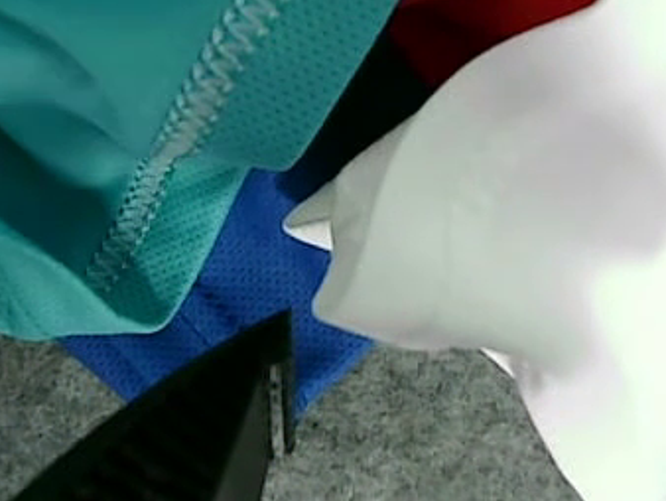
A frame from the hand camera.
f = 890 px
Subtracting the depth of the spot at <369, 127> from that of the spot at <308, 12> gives -3.8 centimetres.
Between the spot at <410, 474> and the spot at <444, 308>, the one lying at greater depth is the spot at <410, 474>.
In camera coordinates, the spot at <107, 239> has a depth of 14.8 centimetres.
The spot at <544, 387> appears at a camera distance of 14.1 centimetres.
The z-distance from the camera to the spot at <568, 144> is 11.8 centimetres.
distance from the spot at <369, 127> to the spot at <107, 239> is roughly 4.7 centimetres
